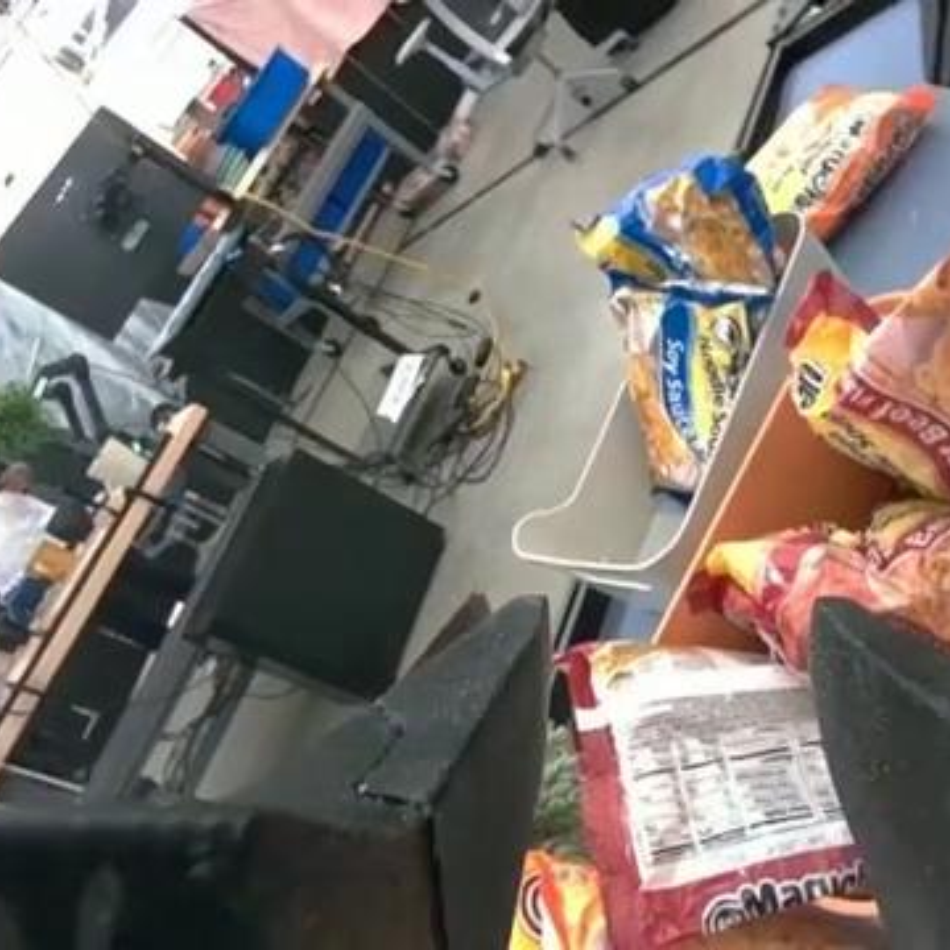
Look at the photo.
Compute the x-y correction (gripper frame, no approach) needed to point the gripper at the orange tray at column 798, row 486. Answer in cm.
right 6.8 cm / down 6.6 cm

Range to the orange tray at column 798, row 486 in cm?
35.0 cm

